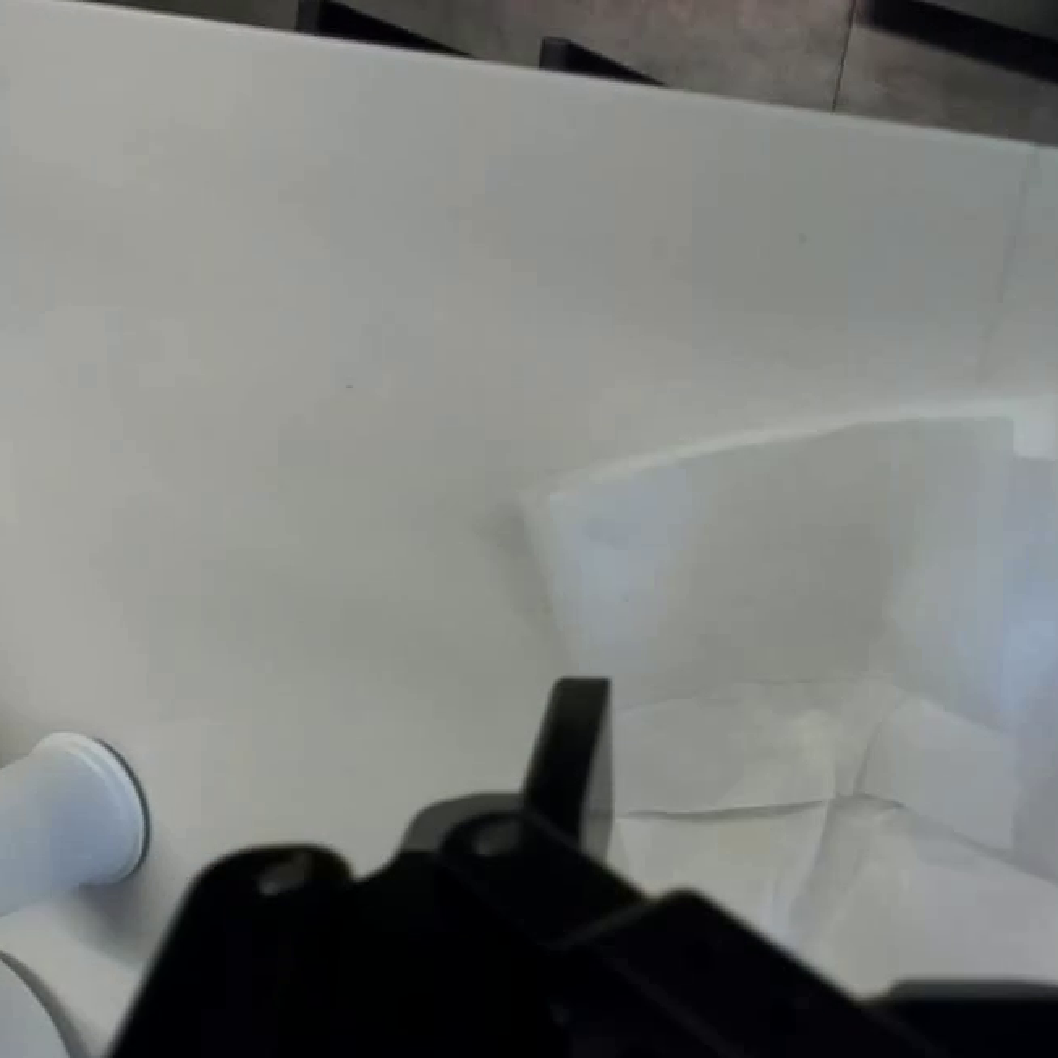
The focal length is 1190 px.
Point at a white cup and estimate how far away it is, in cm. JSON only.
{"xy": [26, 835], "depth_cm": 33.6}
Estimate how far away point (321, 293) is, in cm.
30.1
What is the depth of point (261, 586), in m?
0.33
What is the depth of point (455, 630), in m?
0.30
